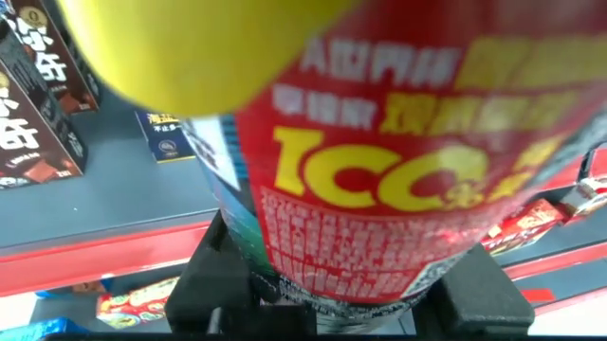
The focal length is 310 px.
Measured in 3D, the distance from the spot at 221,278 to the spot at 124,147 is 32 centimeters.
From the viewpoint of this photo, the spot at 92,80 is 37 centimeters away.
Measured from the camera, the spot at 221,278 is 7 centimeters away.
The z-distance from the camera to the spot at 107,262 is 27 centimeters.
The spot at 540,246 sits 73 centimeters from the camera.
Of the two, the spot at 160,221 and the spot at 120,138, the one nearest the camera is the spot at 160,221.
